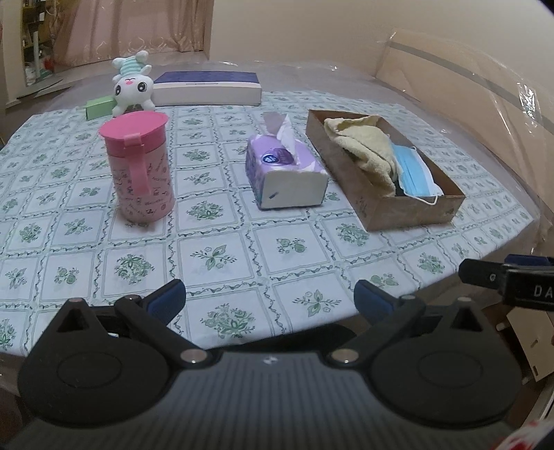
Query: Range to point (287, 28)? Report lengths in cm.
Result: about 129.6 cm
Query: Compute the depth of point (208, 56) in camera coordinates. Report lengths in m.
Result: about 1.376 m
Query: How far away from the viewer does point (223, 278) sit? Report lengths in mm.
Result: about 292 mm
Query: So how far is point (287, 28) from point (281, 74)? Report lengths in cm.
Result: about 51.4 cm
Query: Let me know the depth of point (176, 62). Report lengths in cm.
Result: about 135.5 cm
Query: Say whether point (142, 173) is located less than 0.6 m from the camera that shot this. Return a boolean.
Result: true
